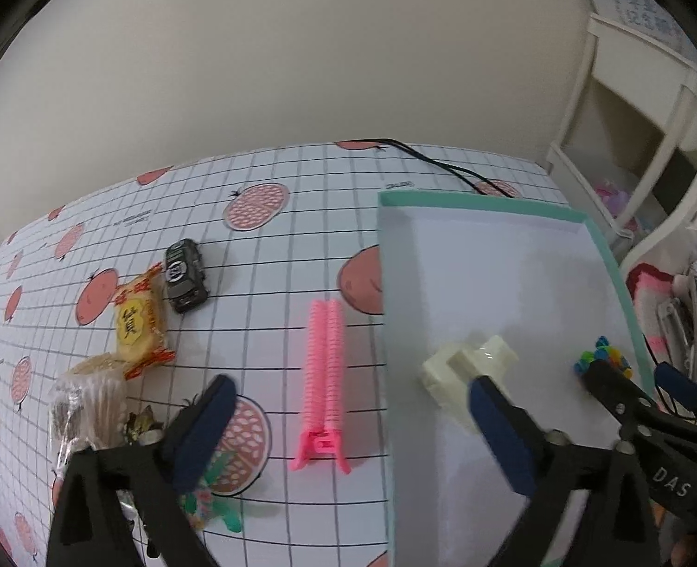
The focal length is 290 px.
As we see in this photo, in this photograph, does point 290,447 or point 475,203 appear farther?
point 475,203

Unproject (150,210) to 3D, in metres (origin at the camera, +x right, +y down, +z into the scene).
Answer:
(-0.231, -0.088, 0.269)

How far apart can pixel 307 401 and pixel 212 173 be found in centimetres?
28.8

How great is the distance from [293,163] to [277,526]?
0.331 meters

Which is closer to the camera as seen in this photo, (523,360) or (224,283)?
(523,360)

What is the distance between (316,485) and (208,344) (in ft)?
0.390

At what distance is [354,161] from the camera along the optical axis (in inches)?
11.69

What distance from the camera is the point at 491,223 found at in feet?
0.770

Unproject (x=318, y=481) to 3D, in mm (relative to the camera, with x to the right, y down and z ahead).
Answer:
(-18, 114, 135)

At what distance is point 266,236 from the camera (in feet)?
0.778

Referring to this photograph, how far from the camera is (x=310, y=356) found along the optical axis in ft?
0.521

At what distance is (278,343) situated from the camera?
184mm

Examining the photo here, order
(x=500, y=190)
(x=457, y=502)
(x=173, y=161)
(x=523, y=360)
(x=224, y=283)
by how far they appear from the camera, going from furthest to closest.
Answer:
(x=173, y=161) > (x=500, y=190) > (x=224, y=283) > (x=523, y=360) > (x=457, y=502)

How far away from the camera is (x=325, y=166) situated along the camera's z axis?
0.292m

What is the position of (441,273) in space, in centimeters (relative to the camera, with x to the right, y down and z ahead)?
(7.0, -0.8, 21.0)

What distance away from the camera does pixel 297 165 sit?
29.6 cm

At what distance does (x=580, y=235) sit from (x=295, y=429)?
12.64 inches

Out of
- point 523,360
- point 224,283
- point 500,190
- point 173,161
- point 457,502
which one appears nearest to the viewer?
point 457,502

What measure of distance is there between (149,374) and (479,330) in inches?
9.59

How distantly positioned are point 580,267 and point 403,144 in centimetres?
23.9

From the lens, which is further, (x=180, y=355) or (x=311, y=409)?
(x=180, y=355)

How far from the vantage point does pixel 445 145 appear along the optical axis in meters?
0.387

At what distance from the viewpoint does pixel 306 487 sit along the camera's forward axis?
0.437 feet
